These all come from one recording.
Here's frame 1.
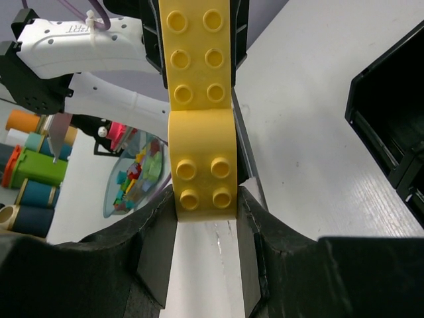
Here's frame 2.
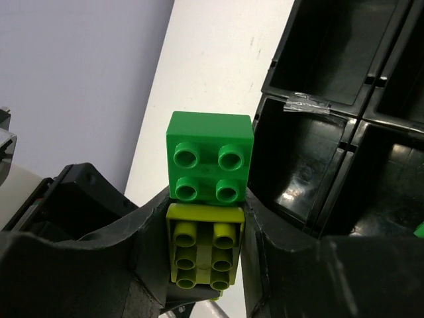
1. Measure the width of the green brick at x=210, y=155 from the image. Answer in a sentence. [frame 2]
The width across the green brick at x=210, y=155 works out to 32mm.
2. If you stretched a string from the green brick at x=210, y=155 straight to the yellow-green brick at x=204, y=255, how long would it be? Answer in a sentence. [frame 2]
distance from the green brick at x=210, y=155 to the yellow-green brick at x=204, y=255 is roughly 49mm
